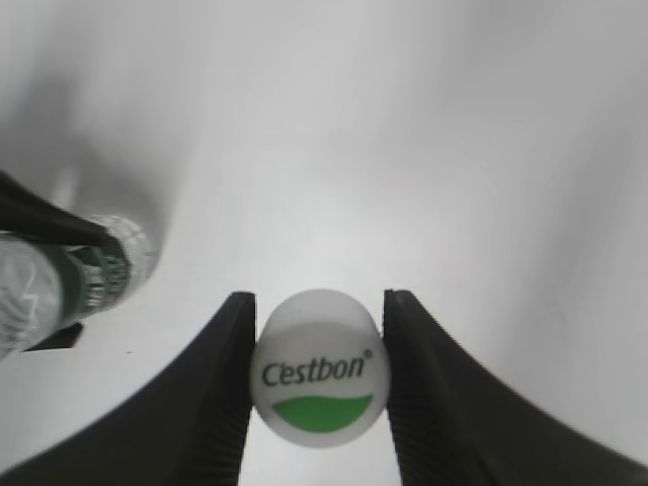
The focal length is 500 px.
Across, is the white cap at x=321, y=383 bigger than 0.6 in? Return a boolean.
True
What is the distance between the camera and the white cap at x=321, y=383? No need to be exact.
4 in
